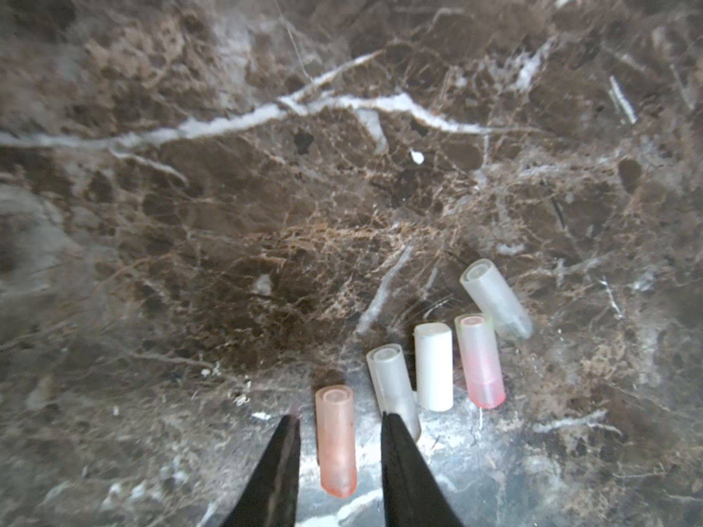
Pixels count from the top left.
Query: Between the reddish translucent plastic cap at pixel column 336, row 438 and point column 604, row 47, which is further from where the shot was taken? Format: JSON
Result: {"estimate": "point column 604, row 47"}
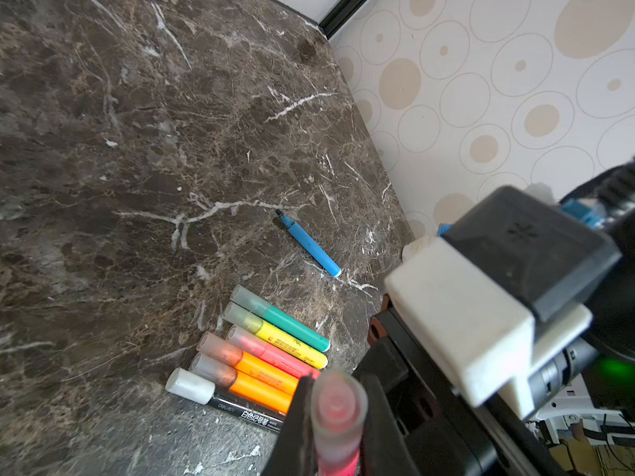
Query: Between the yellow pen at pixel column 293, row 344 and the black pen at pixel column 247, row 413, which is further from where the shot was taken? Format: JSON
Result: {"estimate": "yellow pen"}
